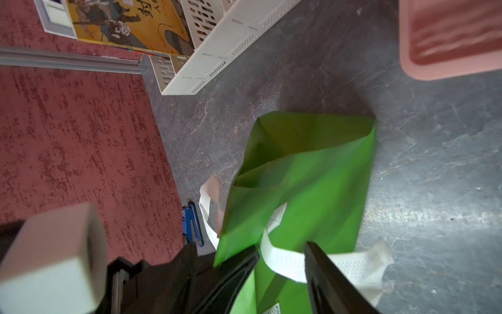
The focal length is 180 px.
* **fingertip distance (the yellow picture book) (mm):** 313
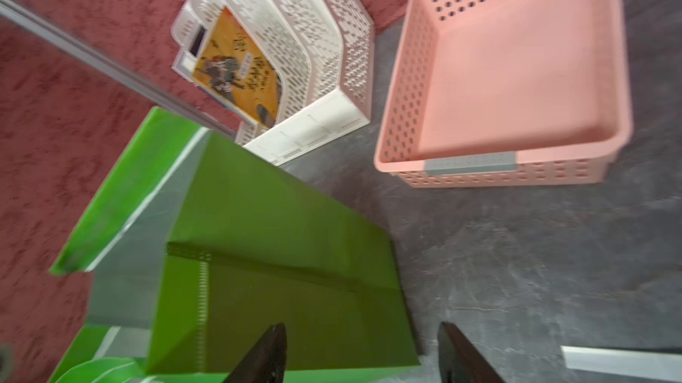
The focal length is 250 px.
* **fingertip distance (the basket located at (509, 108)) (mm):** 317
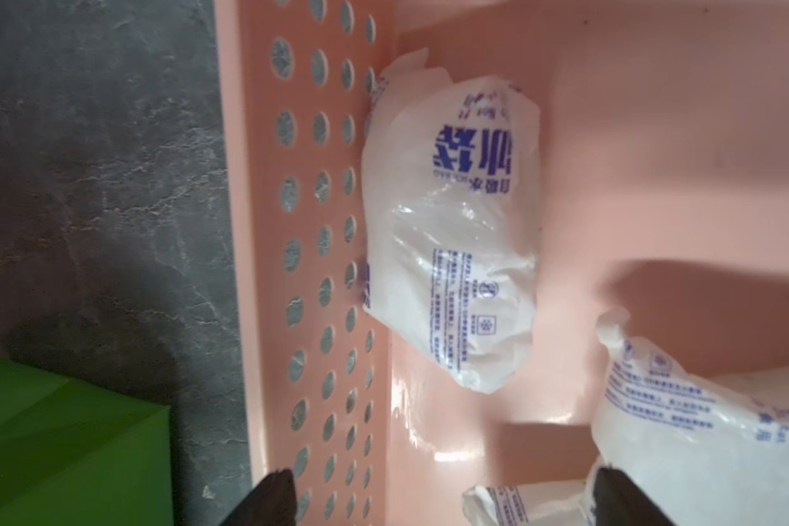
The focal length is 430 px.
* **fingertip distance (the pink basket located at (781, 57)) (mm):** 156
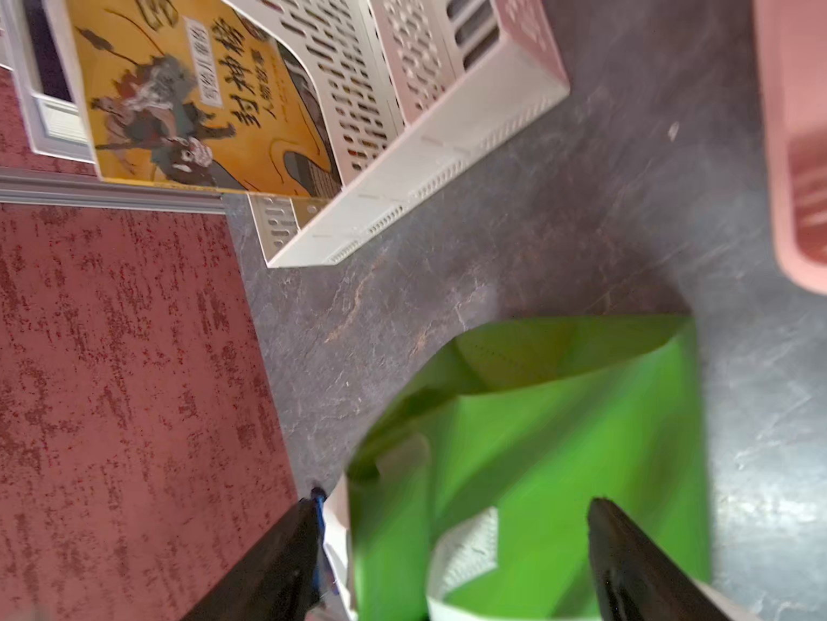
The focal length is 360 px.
* **fingertip distance (the yellow picture book) (mm):** 292
